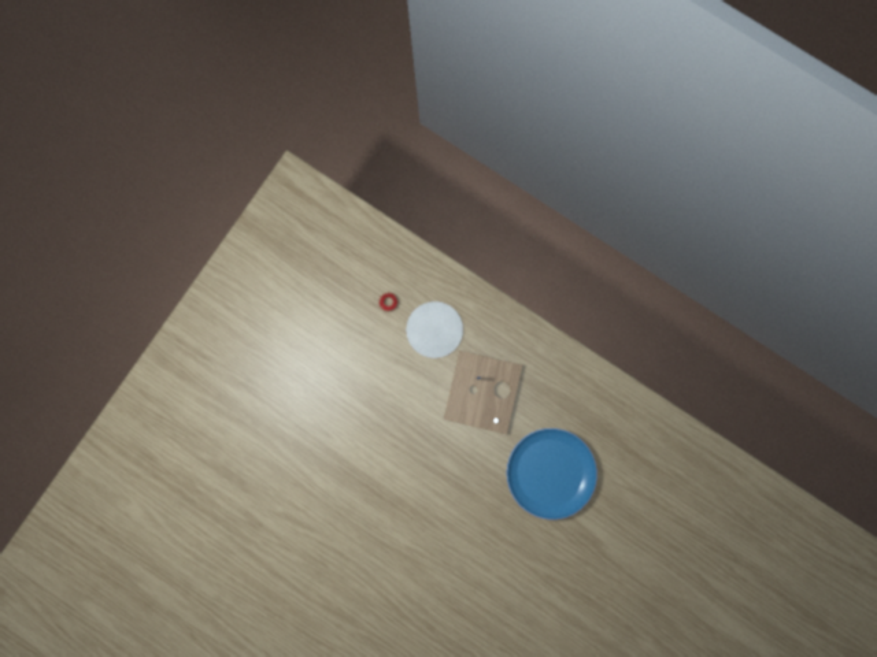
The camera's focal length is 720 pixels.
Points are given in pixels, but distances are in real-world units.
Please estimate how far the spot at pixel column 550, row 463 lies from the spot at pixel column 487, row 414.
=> 4.9 inches.
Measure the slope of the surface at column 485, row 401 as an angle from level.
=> 0°.
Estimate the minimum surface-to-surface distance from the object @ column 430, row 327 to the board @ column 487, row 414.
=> 0.3 inches.
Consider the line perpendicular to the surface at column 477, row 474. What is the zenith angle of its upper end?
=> 0°.
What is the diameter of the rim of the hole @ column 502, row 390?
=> 1.1 inches.
